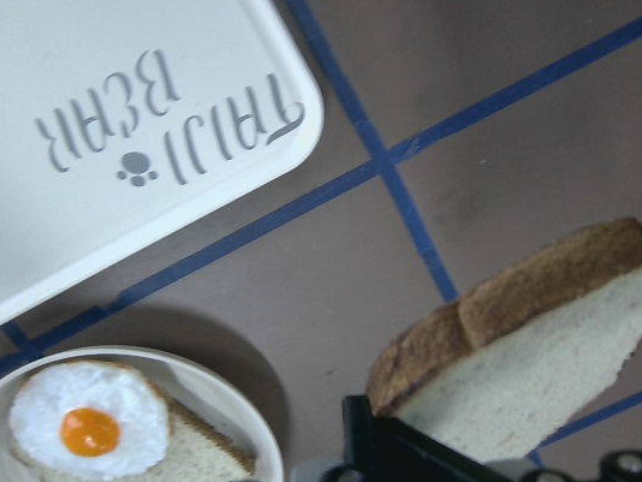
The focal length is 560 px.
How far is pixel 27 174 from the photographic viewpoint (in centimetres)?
30.5

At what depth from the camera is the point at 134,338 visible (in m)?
0.349

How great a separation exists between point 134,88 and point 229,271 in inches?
4.53

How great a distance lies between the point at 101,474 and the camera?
355mm

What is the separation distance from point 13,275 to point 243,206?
139mm

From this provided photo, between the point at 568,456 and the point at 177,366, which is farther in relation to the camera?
the point at 568,456

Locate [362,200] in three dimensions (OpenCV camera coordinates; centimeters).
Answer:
(2.4, -2.4, 32.1)

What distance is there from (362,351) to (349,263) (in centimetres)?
6.4

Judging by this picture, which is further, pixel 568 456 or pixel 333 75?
pixel 568 456

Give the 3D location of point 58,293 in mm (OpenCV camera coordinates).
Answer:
(-155, 31, 333)

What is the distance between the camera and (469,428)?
0.168 metres

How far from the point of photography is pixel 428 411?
15.4 centimetres

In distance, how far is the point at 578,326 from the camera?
0.494ft

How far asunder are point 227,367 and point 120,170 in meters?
0.141

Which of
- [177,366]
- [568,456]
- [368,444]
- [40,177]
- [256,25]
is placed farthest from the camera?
[568,456]

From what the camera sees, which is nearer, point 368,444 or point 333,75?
point 368,444

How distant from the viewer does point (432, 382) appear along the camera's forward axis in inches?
5.71

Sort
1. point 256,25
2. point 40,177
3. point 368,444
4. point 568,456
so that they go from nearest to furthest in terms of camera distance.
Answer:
point 368,444 < point 256,25 < point 40,177 < point 568,456

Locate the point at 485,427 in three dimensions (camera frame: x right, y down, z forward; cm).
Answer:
(5.0, 5.7, 17.1)

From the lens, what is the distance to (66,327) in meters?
0.343

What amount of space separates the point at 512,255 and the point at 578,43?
0.126 m

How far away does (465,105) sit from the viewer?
302 millimetres

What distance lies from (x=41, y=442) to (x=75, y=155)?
0.176 metres
